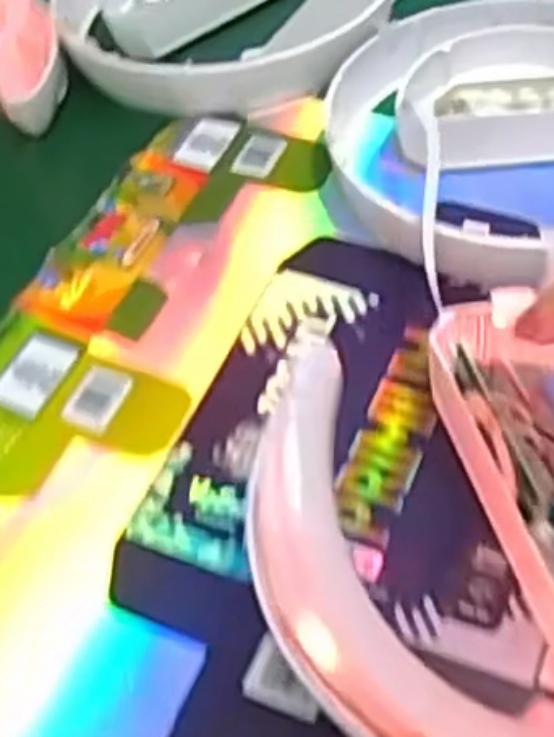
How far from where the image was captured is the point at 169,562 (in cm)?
34.7

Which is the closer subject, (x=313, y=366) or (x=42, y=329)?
(x=313, y=366)

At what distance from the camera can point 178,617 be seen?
0.34 metres

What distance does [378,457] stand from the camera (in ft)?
1.19

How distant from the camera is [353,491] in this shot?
14.02 inches

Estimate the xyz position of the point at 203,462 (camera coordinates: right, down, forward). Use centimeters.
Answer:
(-2.5, 3.1, 37.0)

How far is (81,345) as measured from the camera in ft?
1.32

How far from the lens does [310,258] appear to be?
419mm

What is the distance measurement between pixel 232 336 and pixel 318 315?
0.110ft

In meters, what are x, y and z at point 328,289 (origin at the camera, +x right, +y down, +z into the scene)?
(0.020, -0.031, 0.405)

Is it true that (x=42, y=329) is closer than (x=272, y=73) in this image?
Yes

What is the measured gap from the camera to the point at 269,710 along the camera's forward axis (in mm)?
318

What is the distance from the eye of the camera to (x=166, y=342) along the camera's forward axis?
1.318ft

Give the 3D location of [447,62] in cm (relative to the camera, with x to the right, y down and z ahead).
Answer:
(7.5, -13.4, 44.9)

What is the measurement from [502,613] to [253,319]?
14.1 cm

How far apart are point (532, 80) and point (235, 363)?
7.60 inches

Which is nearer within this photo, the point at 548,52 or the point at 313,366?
the point at 313,366

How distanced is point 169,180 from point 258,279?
0.07 m

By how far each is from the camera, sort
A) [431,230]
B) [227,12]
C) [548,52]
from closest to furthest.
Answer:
1. [431,230]
2. [548,52]
3. [227,12]

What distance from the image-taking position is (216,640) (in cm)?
33.0

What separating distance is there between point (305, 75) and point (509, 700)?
28.4 cm

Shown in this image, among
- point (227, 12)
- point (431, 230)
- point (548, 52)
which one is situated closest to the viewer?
point (431, 230)

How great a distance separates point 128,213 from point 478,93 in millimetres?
160
